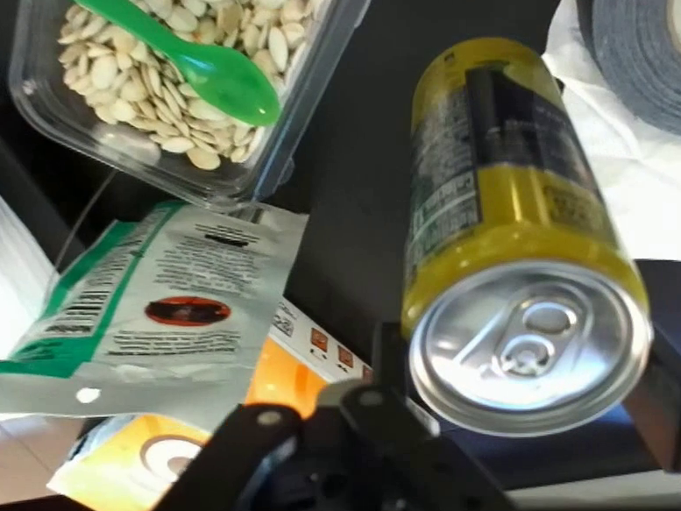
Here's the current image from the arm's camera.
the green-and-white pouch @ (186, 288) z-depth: 0.359 meters
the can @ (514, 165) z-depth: 0.149 meters
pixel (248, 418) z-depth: 0.115 meters
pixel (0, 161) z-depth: 0.412 meters
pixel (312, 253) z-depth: 0.480 meters
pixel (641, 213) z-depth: 0.416 meters
